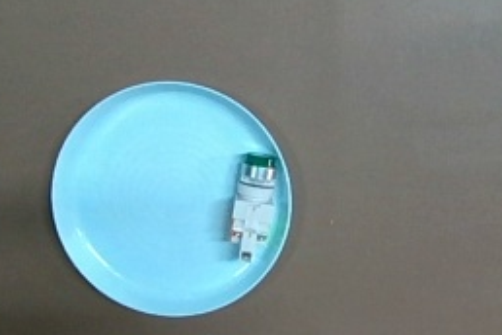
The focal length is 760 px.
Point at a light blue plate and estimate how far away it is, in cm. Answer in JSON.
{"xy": [146, 172], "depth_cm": 59.1}
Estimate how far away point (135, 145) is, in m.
0.586
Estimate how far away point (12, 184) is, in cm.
59.5
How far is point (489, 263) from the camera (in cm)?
61.5
